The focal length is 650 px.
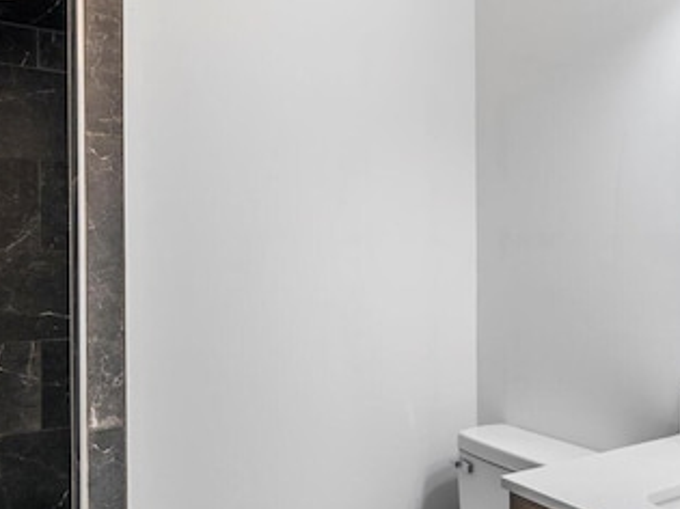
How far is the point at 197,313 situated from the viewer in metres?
1.53

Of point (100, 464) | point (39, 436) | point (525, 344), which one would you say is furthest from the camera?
point (39, 436)

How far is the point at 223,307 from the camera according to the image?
156 centimetres

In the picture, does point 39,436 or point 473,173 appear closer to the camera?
point 473,173

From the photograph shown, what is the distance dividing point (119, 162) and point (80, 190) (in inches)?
3.9

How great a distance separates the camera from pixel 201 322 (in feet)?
5.04

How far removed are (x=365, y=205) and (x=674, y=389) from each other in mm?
881

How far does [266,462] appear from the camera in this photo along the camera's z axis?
161 centimetres

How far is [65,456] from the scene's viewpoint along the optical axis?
2.40m

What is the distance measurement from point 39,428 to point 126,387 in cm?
115

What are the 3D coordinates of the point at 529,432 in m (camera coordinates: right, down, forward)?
(0.51, 0.48, 1.69)

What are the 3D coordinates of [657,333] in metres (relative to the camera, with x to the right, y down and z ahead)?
(0.70, 0.17, 1.37)

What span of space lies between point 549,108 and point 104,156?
3.55 feet

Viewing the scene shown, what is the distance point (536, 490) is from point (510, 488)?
69 millimetres

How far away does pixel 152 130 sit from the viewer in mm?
1488

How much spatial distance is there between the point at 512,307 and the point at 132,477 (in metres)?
1.04

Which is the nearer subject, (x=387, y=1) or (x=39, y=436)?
(x=387, y=1)

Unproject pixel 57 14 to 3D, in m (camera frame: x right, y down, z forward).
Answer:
(-0.95, -0.82, 2.32)

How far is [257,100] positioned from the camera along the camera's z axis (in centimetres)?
161

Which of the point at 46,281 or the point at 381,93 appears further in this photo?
the point at 46,281

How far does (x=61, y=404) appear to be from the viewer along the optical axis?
239 cm

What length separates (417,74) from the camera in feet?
6.06

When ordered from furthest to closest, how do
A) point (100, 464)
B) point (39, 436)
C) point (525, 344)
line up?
point (39, 436) → point (525, 344) → point (100, 464)
